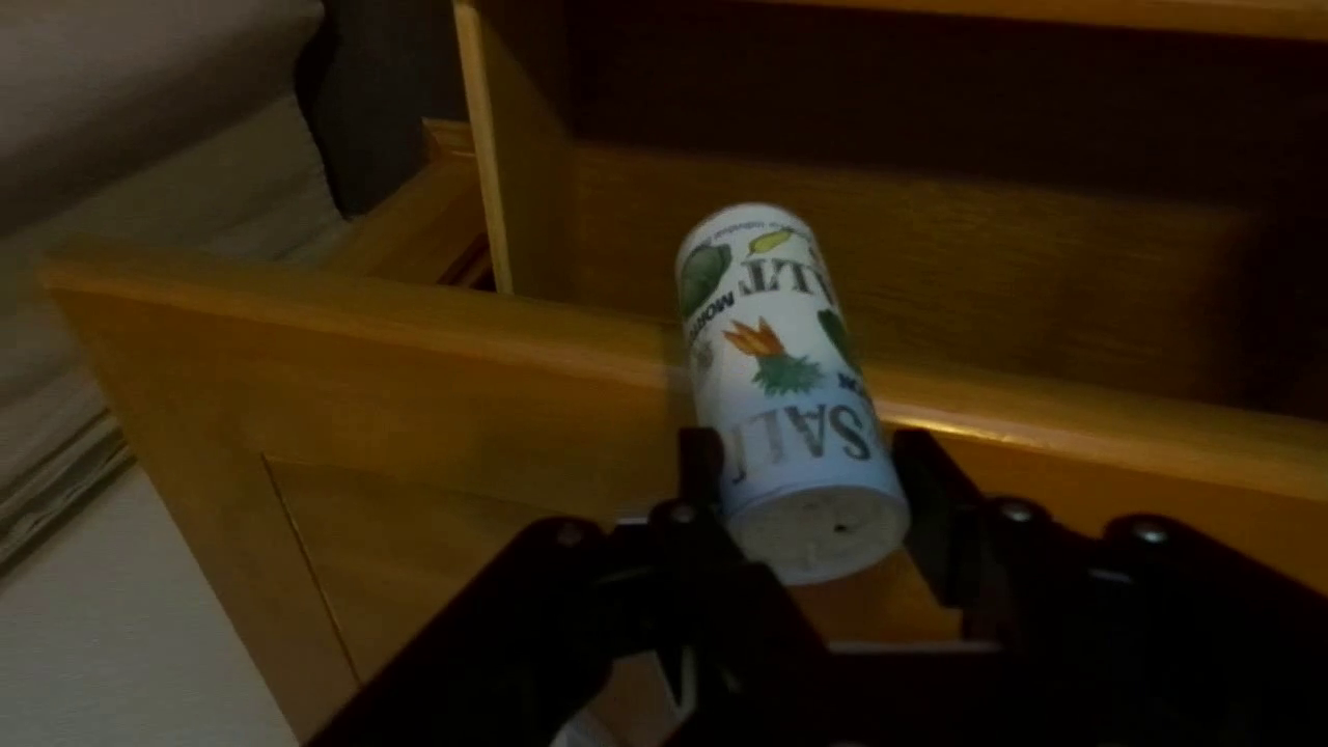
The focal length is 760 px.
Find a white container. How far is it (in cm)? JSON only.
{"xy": [809, 489], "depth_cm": 14.8}
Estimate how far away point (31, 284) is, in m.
0.738
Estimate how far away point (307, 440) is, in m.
0.346
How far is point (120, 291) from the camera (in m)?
0.314
